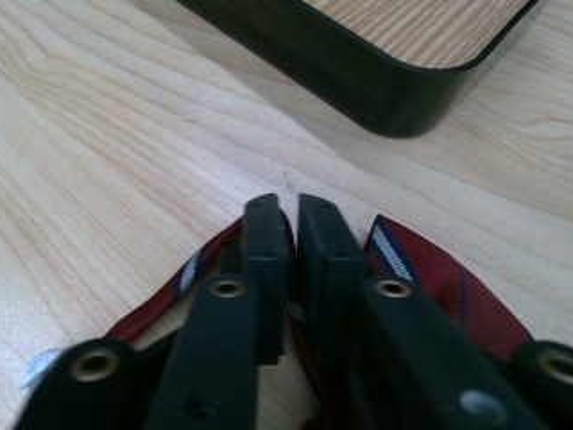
<question>Work out which of pixel column 224, row 215 and pixel column 495, row 77 is closer to the camera.</question>
<answer>Pixel column 224, row 215 is the nearer one.</answer>
<question>So how far away from us is pixel column 477, row 140 in this picture? (Unit: millimeters)</question>
<answer>About 135 mm.</answer>
<question>Pixel column 210, row 197 is how far from the camera? (Unit: millimeters)</question>
<answer>Looks like 119 mm.</answer>
<question>Checking: how far is pixel column 206, row 316 from my camera right now? (Unit: millimeters)</question>
<answer>That's 62 mm.</answer>
<question>What depth does the camera see pixel column 158, row 101 at? (Unit: millimeters)</question>
<answer>Looks like 135 mm.</answer>
